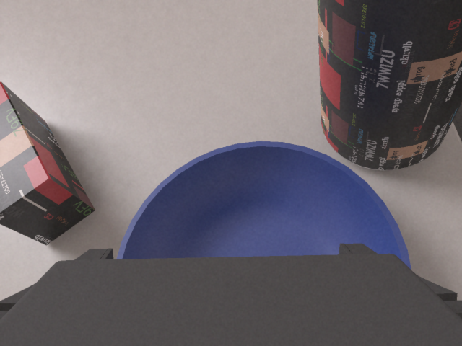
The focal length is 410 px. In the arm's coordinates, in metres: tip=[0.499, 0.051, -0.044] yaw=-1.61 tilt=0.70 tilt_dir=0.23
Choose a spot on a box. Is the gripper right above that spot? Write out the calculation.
Box: at (35, 176)
Where the gripper would land, going straight down: (246, 276)
Error right in the image ≈ -0.099 m
Error up in the image ≈ 0.048 m
Image right, in the arm's axes = (cos(yaw), sin(yaw)) = (cos(-1.61), sin(-1.61)) = (-0.039, -0.999)
Image up, in the arm's axes = (-sin(yaw), cos(yaw)) = (0.999, -0.039)
Move = error right · image right + error up · image up = -0.099 · (-0.039, -0.999) + 0.048 · (0.999, -0.039) = (0.052, 0.097) m
New position = tip + move = (0.499, 0.051) + (0.052, 0.097) = (0.551, 0.148) m
Length of the move = √(0.052² + 0.097²) = 0.110 m
Lined up (within 0.02 m)? 0.110 ≥ 0.02, so no
